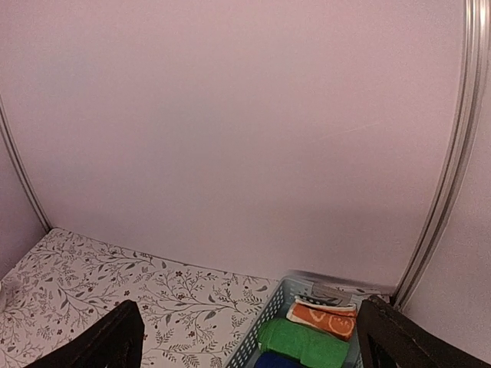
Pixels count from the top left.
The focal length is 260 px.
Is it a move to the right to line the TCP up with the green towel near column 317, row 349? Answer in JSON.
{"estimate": true}
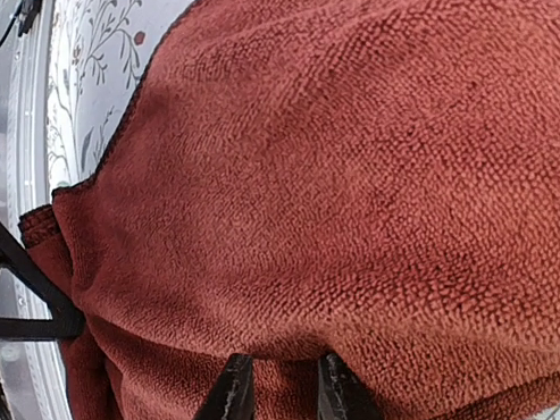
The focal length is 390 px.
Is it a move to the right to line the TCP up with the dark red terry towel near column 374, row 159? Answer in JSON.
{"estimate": true}
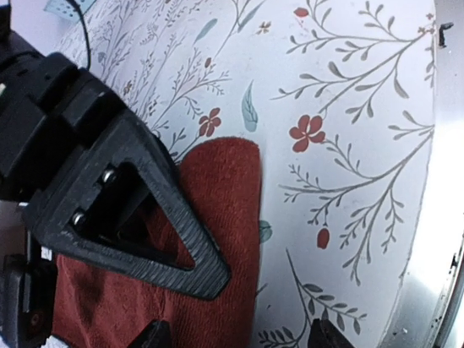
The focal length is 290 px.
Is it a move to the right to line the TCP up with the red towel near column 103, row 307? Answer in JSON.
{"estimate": false}
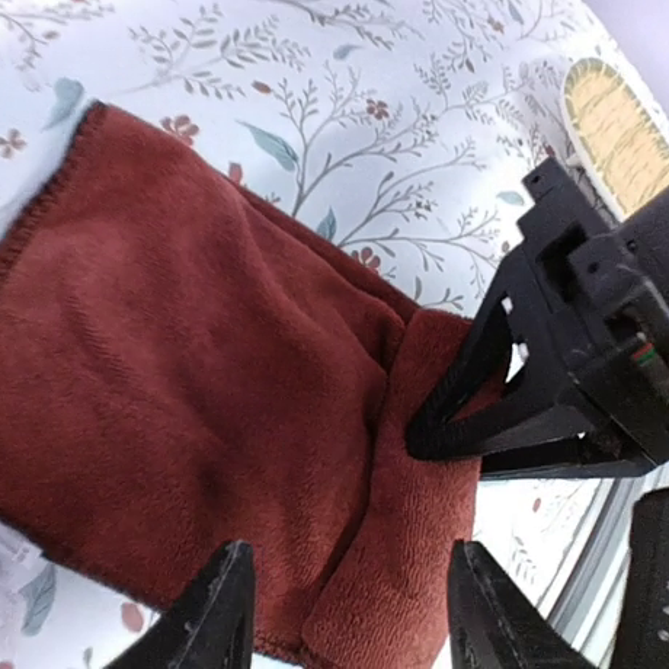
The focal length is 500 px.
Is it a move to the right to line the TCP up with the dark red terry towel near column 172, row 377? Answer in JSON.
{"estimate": false}
